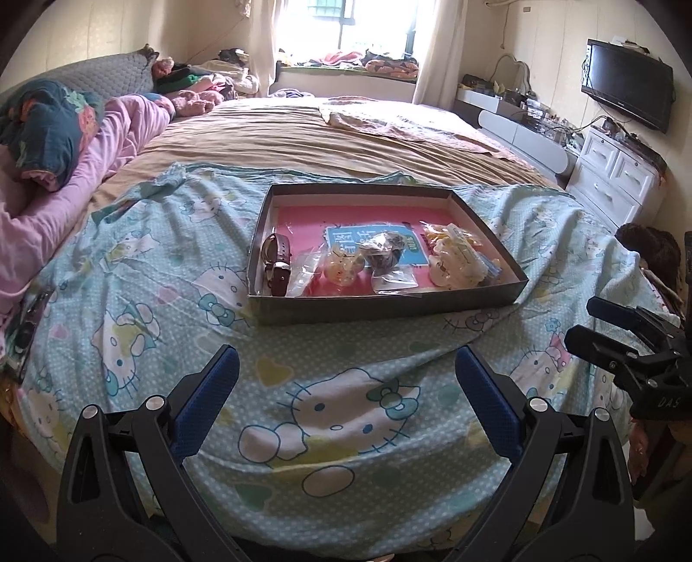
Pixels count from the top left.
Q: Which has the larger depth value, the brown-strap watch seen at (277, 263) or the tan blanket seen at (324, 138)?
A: the tan blanket
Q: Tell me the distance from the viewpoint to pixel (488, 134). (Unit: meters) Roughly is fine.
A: 1.82 m
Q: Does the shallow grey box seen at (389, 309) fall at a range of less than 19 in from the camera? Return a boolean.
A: true
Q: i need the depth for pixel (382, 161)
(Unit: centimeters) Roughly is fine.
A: 59 cm
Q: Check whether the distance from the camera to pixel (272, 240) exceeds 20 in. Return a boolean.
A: false
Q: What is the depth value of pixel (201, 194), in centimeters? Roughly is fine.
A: 42 cm
